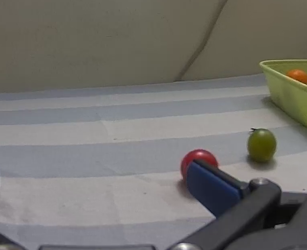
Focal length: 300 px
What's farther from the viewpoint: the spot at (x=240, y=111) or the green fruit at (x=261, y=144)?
the spot at (x=240, y=111)
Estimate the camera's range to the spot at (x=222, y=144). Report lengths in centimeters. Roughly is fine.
roughly 30 cm
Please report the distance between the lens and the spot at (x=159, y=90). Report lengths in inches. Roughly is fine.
roughly 20 in
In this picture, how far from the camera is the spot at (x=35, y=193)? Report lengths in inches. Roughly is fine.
roughly 9 in
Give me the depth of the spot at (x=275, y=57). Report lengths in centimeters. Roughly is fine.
roughly 60 cm
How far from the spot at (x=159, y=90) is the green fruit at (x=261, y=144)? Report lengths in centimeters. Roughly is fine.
roughly 26 cm
